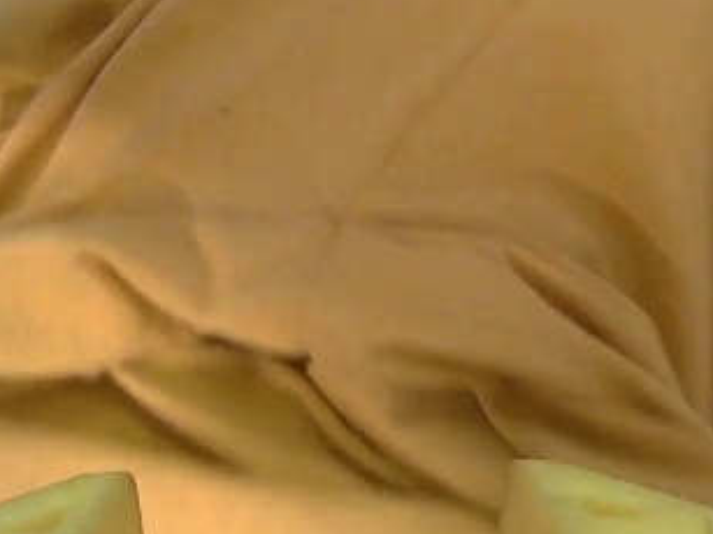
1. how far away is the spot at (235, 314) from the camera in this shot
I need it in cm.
17.2
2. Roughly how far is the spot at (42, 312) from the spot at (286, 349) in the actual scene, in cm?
4.8
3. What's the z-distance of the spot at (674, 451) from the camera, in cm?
17.6
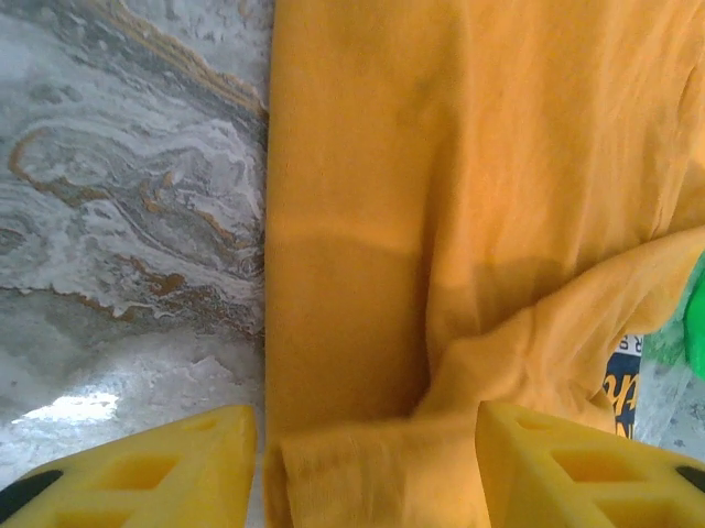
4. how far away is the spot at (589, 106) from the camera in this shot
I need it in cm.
16.3
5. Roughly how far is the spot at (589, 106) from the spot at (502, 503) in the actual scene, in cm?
14.9
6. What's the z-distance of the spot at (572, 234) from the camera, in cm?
18.4
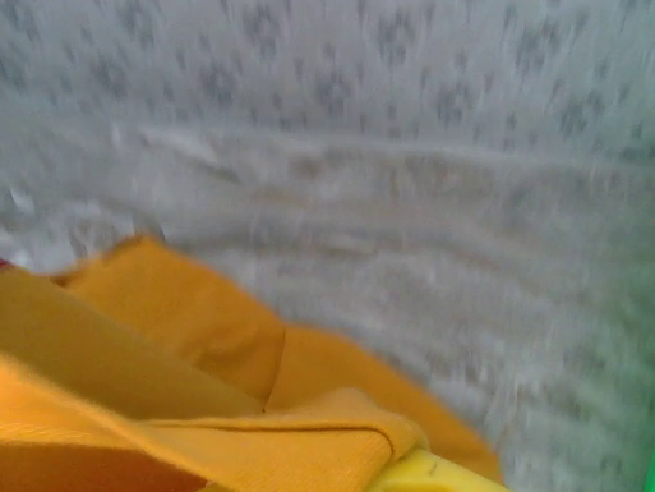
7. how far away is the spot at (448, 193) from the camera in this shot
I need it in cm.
46.3
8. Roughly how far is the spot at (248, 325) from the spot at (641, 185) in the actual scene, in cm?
37.6
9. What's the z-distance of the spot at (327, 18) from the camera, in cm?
42.1
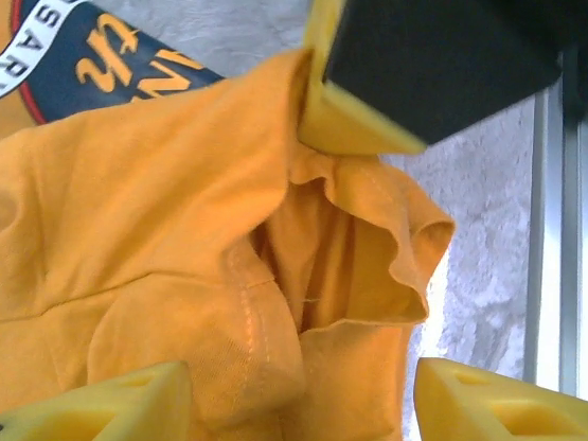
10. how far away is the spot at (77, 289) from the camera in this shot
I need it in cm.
12.5
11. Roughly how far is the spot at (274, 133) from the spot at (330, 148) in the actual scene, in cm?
2.2
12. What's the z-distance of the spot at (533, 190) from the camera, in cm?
20.2
